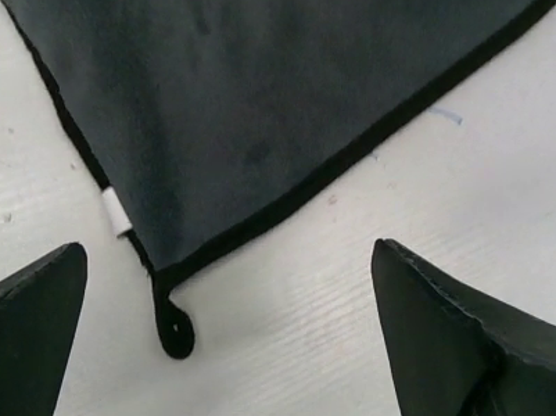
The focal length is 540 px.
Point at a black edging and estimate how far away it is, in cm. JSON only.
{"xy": [172, 322], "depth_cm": 25.0}
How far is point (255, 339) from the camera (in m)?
0.26
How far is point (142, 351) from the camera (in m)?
0.25
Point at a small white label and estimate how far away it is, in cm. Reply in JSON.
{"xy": [117, 212], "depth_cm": 25.2}
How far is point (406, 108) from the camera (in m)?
0.28
